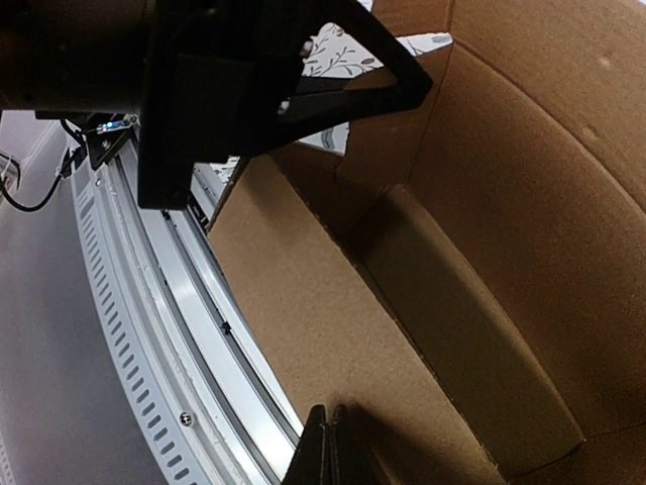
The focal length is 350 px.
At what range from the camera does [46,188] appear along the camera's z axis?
0.394m

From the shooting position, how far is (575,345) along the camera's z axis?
0.117 metres

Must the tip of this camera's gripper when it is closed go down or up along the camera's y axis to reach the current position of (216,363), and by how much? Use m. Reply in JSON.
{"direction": "down", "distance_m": 0.029}

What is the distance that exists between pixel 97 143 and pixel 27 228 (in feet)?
0.659

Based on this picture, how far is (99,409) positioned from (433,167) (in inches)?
12.54

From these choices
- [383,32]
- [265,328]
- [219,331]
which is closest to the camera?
[383,32]

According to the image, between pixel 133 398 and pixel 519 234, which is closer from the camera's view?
pixel 519 234

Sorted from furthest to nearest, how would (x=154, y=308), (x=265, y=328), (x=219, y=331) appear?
(x=154, y=308)
(x=219, y=331)
(x=265, y=328)

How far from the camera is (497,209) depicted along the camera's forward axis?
13.9 cm

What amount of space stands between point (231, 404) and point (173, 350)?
0.203 feet

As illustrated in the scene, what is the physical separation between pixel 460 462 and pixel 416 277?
4.67 inches

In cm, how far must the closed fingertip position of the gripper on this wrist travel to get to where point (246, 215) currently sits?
7.3

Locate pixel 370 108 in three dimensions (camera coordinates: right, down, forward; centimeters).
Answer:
(1.7, -4.8, 11.9)

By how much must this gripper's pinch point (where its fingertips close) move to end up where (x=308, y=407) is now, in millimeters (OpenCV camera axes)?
(-6, 0, 7)

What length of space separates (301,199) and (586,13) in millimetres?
110

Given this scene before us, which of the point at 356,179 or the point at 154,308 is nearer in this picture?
the point at 356,179

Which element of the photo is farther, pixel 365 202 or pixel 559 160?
pixel 365 202

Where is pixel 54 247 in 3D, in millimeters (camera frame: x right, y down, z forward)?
(-332, 8, 333)

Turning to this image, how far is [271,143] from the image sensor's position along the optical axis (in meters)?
0.102

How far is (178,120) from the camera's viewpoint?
0.209 feet

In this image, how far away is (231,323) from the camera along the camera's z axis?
21.6 centimetres

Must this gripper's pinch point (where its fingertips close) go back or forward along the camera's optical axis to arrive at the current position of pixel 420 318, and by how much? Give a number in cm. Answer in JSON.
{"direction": "forward", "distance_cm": 8.1}

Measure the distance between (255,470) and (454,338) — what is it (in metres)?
0.143

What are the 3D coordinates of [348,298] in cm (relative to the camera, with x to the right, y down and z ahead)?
(0.6, 1.6, 9.1)

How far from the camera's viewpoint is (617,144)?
77mm

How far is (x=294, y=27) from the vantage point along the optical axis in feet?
0.198

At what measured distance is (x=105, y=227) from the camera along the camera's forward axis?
0.298 meters
